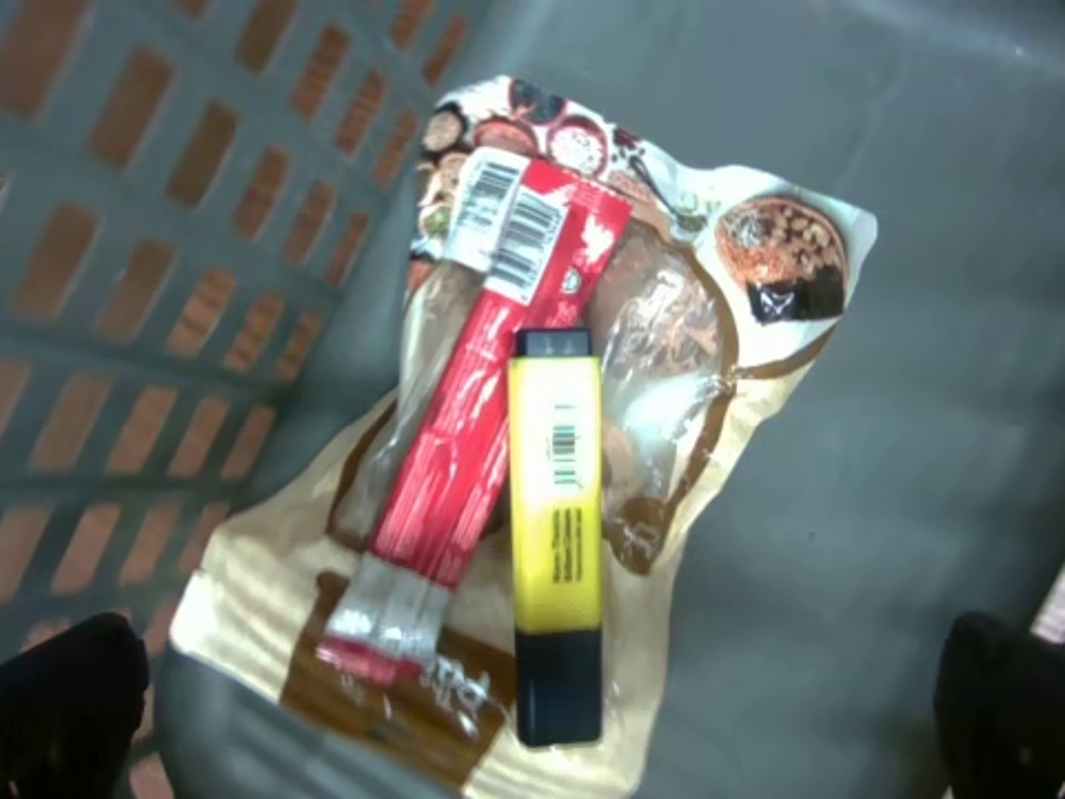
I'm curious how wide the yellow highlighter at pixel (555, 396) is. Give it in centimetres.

Approximately 2.4 centimetres

